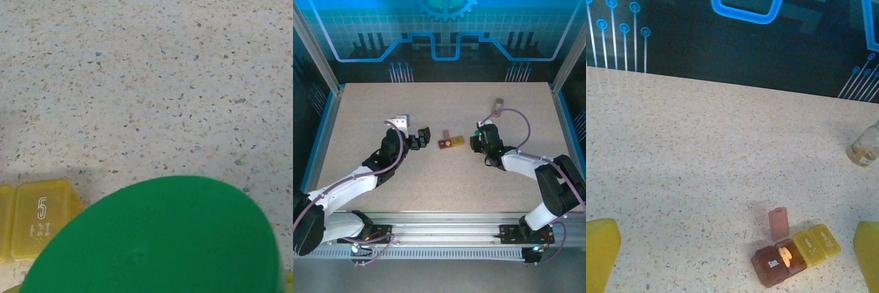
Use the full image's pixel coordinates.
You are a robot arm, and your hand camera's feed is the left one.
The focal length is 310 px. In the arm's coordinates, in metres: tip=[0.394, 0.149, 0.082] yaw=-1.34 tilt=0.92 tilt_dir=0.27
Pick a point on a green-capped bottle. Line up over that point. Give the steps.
Green-capped bottle: pixel (152, 269)
Spot straight below the gripper: (174, 284)
Gap right in the image ≈ -0.001 m
Gap up in the image ≈ -0.002 m
Image right, in the arm's axes = (cos(yaw), sin(yaw)) = (cos(-1.34), sin(-1.34)) = (0.229, -0.973)
Image up, in the arm's axes = (-sin(yaw), cos(yaw)) = (0.973, 0.229)
Move = gap right × image right + gap up × image up = -0.001 × (0.229, -0.973) + (-0.002) × (0.973, 0.229) = (-0.002, 0.001) m
New position = tip + move = (0.394, 0.149) + (-0.002, 0.001) = (0.392, 0.150) m
Distance to move = √((-0.002)² + 0.001²) = 0.002 m
Already lined up (within 0.02 m)? 0.002 < 0.02, so yes
